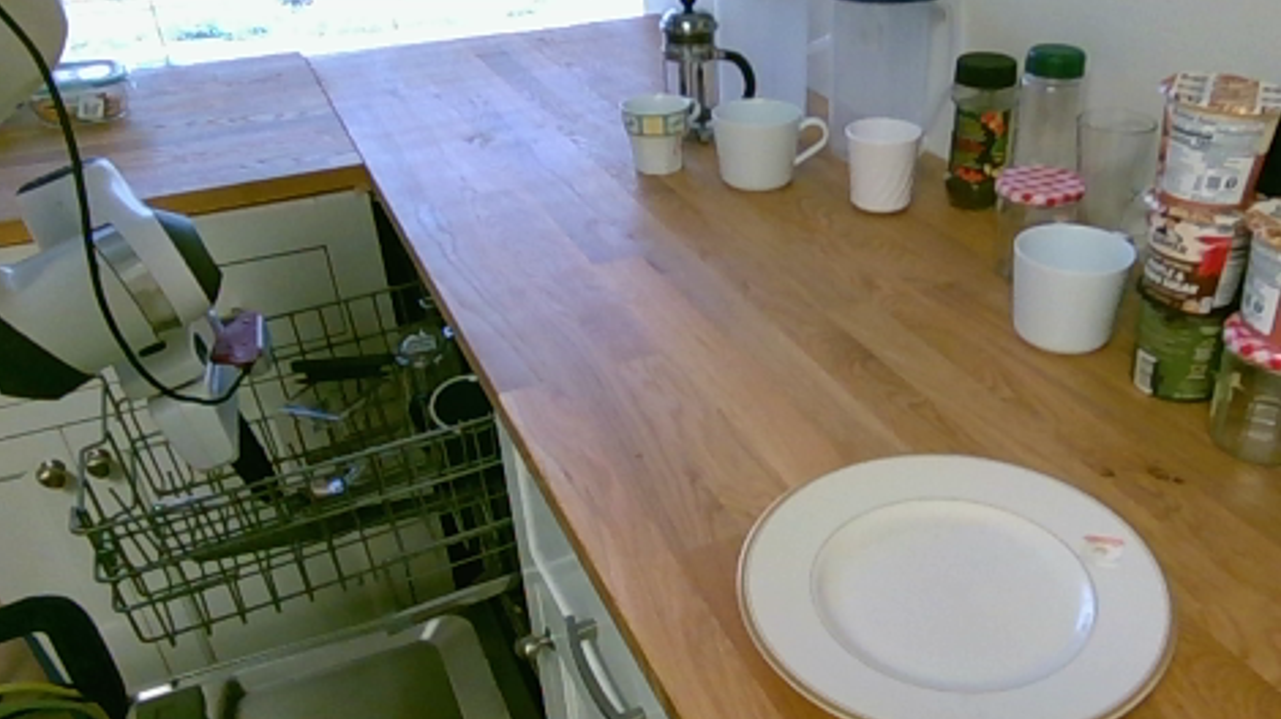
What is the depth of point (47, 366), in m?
0.757
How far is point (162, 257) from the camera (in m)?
0.802
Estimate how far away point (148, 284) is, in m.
0.796
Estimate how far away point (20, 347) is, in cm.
74.5
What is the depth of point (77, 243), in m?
0.787
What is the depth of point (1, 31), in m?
0.623
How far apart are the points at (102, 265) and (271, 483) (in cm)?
31.8
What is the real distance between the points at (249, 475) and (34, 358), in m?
0.291
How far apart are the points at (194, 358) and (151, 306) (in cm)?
9.5
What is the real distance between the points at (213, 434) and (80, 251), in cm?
18.8
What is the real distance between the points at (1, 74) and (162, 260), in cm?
18.7
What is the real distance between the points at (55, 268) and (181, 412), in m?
0.161
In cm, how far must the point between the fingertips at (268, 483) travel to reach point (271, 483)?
1.2
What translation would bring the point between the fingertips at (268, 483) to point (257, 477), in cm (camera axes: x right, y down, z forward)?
-0.1, -0.7, -2.0
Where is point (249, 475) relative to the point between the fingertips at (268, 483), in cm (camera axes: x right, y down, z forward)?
-0.6, -1.0, -2.6
